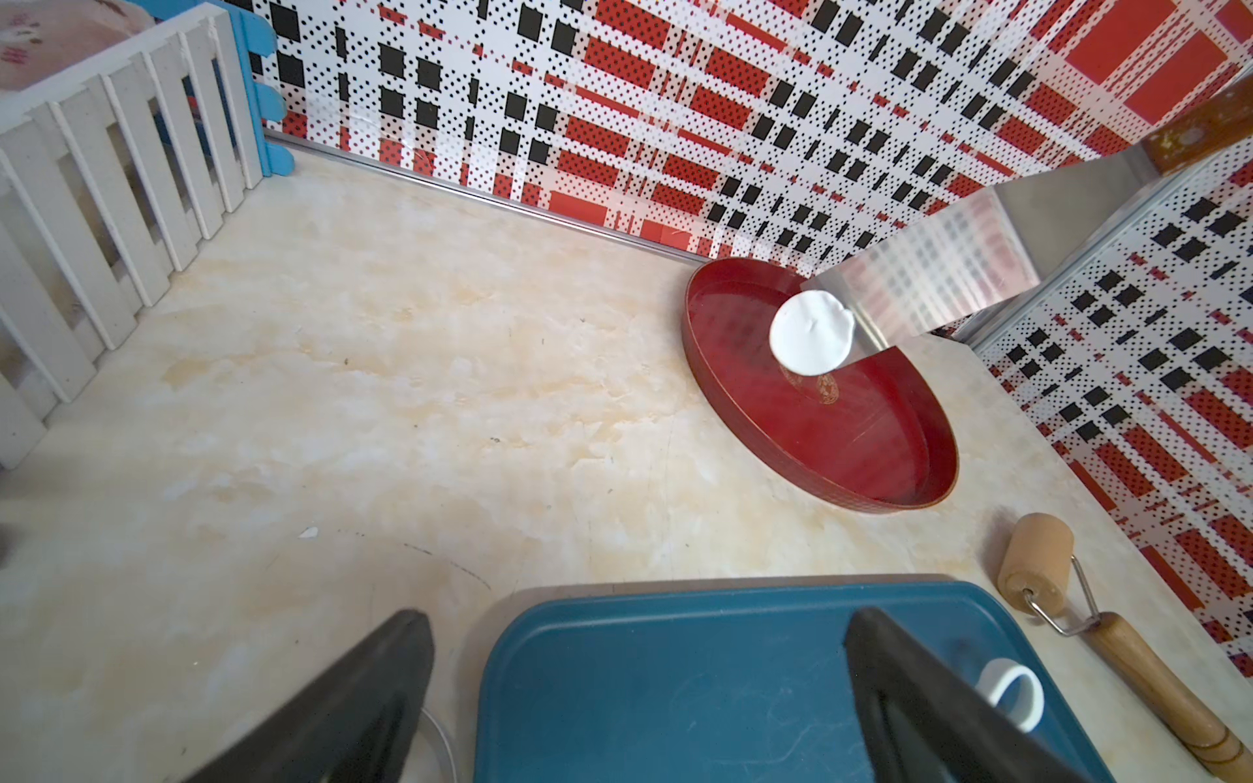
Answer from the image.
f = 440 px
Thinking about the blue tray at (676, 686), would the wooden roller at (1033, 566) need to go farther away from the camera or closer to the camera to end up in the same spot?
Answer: closer
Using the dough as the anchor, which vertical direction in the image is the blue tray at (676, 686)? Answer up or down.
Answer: down
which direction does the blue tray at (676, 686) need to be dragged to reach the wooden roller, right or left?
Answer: right
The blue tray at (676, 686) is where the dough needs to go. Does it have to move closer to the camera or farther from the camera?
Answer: closer
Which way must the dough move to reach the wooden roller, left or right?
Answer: right
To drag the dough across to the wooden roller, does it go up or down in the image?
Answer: down
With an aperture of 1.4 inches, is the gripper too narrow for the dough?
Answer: yes
